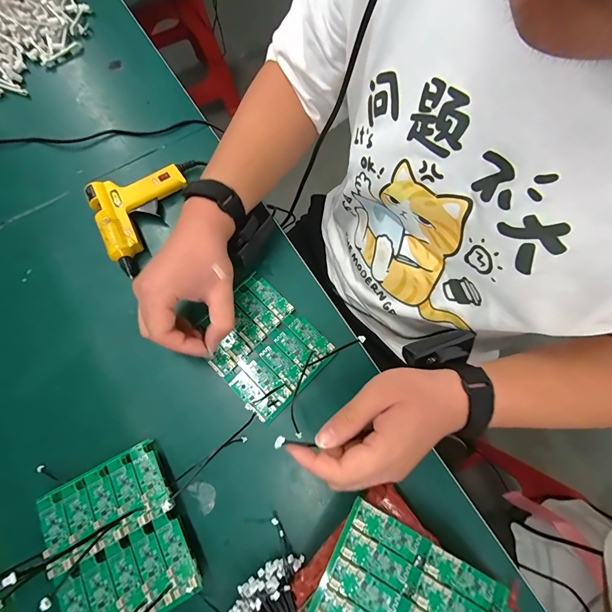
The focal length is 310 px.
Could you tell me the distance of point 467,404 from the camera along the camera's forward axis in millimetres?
277

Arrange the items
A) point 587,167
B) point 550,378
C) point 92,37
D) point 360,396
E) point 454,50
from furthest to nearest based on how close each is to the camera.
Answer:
point 92,37, point 550,378, point 360,396, point 454,50, point 587,167

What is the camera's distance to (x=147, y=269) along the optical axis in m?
0.30

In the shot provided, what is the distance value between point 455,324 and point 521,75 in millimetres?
238

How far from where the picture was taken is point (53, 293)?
410 mm

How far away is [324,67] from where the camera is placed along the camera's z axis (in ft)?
1.05

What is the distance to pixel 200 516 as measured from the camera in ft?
1.10

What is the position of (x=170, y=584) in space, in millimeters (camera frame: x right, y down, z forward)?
(-125, 258, 291)

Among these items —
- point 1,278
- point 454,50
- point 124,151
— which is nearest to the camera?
point 454,50

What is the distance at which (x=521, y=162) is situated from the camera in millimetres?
203

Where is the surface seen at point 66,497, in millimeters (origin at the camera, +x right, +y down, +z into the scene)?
(-241, 193, 317)

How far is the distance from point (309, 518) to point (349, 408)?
153 mm

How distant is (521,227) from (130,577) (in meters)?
0.45

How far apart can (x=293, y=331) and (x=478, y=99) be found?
0.28 meters

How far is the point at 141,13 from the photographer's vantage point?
2.908ft

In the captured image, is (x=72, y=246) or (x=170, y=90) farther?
(x=170, y=90)

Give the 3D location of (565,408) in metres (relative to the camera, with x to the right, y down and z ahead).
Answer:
(0.249, 0.099, 0.302)

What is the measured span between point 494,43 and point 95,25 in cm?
67.2

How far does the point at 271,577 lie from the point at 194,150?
1.819ft

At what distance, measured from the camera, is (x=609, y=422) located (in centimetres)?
29.8

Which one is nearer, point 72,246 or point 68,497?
point 68,497

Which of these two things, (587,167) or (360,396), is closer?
(587,167)

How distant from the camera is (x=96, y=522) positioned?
0.31 meters
